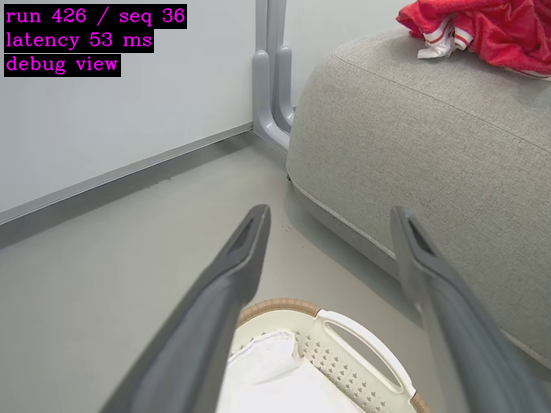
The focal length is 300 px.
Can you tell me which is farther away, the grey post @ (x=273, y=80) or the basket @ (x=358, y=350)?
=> The grey post.
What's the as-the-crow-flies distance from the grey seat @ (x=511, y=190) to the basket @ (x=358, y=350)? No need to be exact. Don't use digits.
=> Twenty-three centimetres.
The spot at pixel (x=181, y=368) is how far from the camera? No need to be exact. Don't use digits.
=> Six centimetres.
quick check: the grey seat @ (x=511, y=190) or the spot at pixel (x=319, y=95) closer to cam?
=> The grey seat @ (x=511, y=190).
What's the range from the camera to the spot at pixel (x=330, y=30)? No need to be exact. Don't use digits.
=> Seventy-seven centimetres.
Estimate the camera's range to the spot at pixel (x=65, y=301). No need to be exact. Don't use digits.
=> Forty-eight centimetres.
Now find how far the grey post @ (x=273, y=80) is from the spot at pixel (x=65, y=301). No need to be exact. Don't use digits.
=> Sixty centimetres.
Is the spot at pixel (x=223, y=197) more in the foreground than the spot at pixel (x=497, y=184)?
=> Nope.
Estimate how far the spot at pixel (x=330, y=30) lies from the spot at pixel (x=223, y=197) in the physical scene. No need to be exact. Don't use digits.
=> Fifty-one centimetres.
